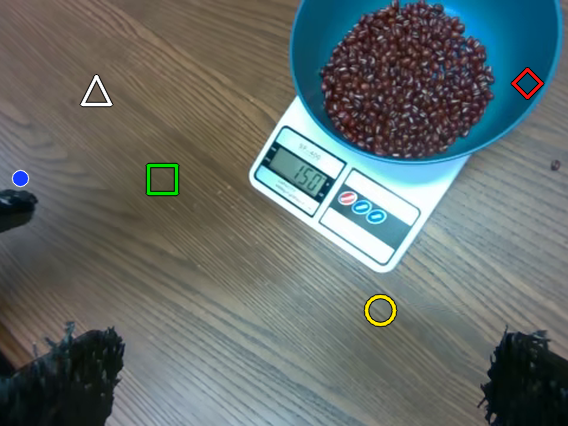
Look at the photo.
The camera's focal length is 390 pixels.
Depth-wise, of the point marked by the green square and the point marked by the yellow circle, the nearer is the point marked by the yellow circle.
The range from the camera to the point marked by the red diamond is 23.6 cm.
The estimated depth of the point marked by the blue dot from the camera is 44.4 cm.
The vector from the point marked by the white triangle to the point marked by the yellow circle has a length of 37.4 cm.
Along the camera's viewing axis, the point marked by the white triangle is 43.0 cm out.
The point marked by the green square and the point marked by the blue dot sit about 17.8 cm from each other.
